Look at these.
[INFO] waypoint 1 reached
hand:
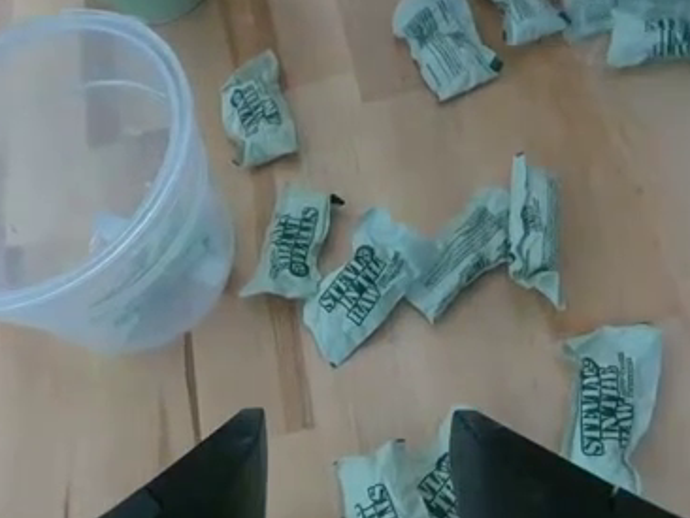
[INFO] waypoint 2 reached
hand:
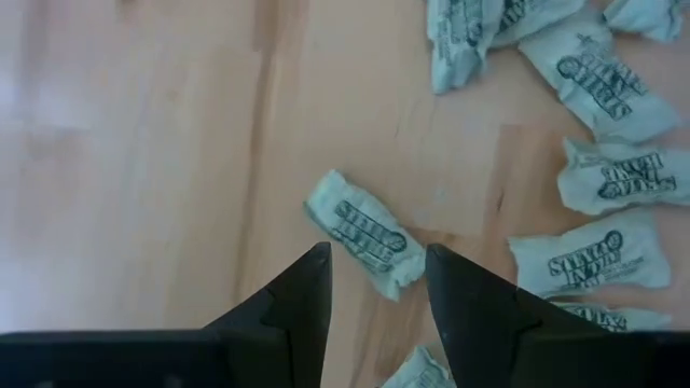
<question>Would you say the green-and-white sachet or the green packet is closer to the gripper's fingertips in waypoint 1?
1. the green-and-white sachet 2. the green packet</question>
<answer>1</answer>
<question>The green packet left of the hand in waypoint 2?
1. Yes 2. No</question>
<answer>2</answer>
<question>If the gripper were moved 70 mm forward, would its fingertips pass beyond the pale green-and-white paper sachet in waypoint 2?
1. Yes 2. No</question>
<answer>1</answer>
